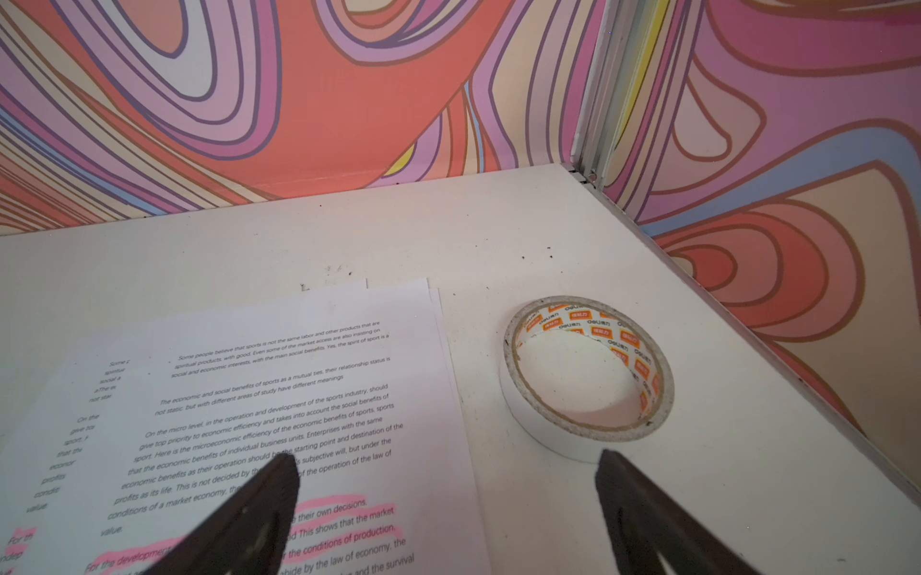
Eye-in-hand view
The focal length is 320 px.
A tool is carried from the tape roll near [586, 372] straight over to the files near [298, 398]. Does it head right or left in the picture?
left

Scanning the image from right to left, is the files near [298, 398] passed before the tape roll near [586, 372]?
no

